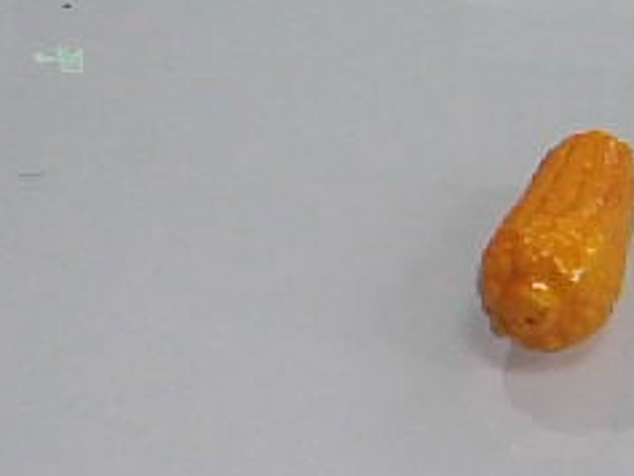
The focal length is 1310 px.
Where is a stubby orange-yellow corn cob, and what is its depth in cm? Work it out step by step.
Location: (563, 239)
Edge pixels: (510, 212), (627, 270)
Apparent size = √((627 − 510)² + (270 − 212)²) = 131 px
Actual size ≈ 4.4 cm
Depth = focal length × actual size ÷ apparent size = 1310 × 4.4 ÷ 131 = 44.0 cm
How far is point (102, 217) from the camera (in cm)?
52.5
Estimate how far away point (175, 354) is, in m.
0.445
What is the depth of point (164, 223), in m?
0.524
